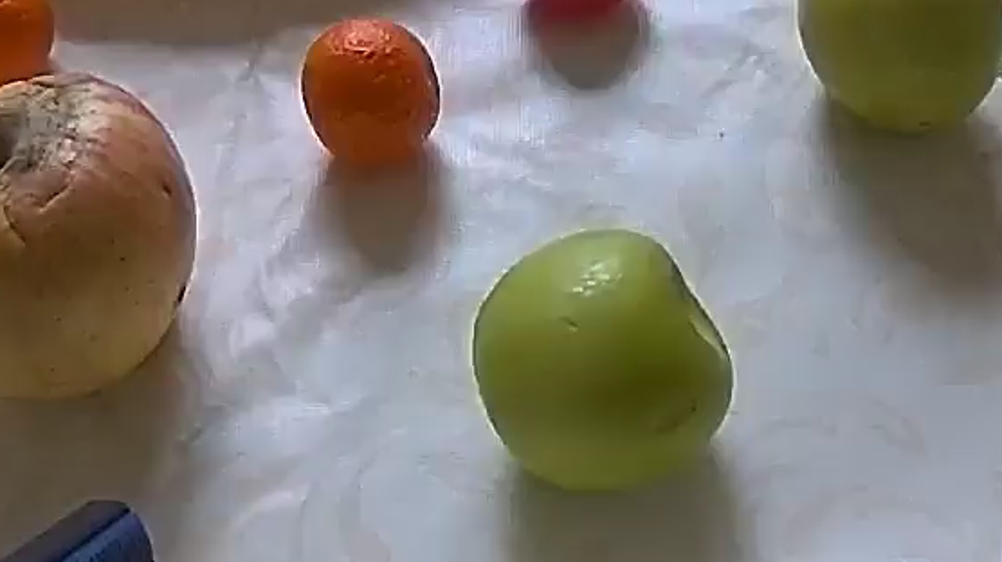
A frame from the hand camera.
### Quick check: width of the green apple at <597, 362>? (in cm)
4.6 centimetres

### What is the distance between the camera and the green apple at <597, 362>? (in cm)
24.7 centimetres

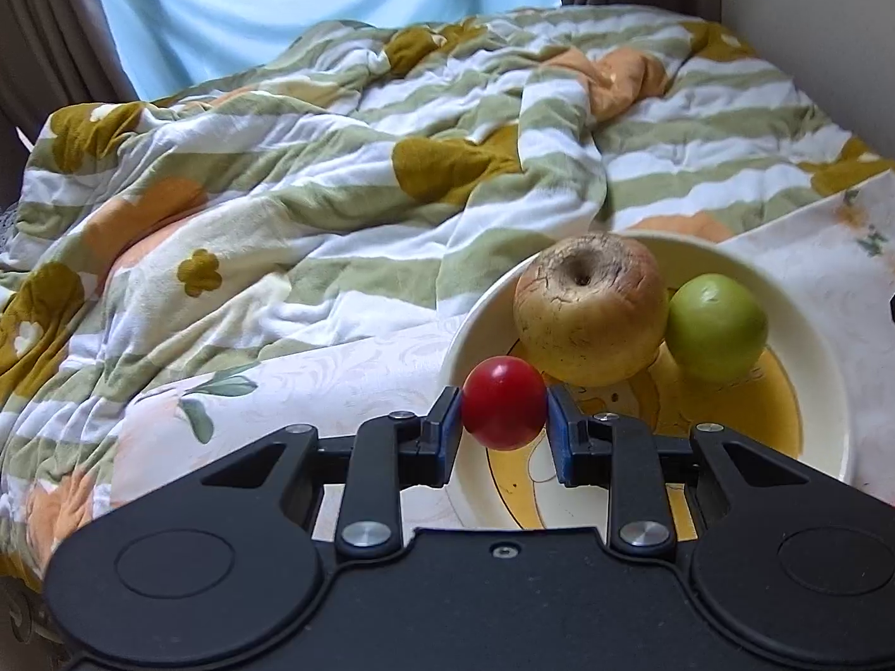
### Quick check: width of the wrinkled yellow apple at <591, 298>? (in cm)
6.6 centimetres

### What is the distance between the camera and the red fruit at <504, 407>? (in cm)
12.8 centimetres

